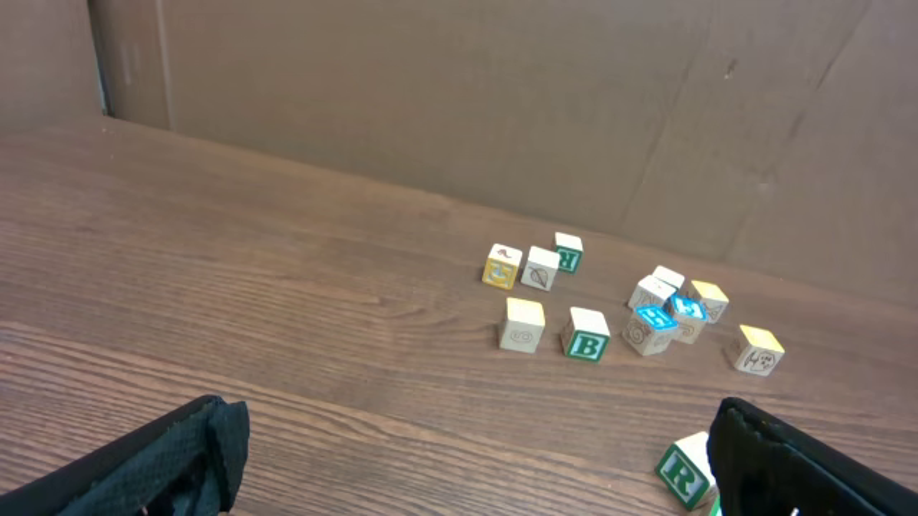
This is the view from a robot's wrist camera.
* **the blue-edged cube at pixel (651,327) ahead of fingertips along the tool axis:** 26.8 centimetres.
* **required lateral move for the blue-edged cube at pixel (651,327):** Right.
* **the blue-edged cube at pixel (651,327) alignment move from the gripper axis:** Right 16.6 centimetres, down 15.9 centimetres.
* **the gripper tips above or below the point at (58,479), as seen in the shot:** Above.
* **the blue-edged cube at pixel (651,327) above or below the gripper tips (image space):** Above.
